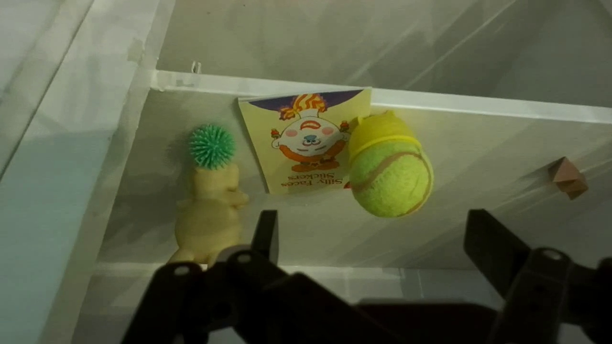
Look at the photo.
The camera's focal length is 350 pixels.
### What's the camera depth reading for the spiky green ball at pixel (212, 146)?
I'd say 27.8 cm.

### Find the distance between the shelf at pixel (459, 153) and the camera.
It's 34.2 cm away.

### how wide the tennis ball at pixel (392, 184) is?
6.1 cm, roughly.

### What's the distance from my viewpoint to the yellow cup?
26.6 cm or so.

